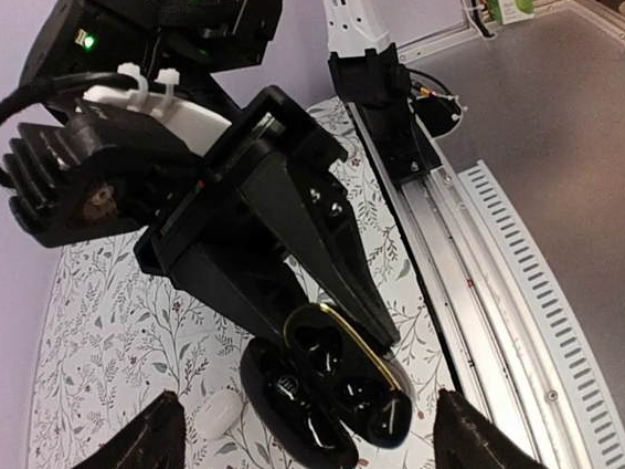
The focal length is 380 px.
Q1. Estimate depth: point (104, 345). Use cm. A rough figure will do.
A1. 53 cm, roughly.

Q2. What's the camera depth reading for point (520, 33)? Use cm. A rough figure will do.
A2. Around 54 cm.

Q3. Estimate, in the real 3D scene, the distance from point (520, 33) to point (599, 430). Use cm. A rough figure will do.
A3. Best guess: 62 cm.

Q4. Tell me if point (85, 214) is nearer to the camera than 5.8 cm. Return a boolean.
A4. False

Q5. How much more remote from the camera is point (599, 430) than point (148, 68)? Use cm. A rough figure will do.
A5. Depth difference is 7 cm.

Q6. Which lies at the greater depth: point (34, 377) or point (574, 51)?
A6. Point (34, 377) sits farther back.

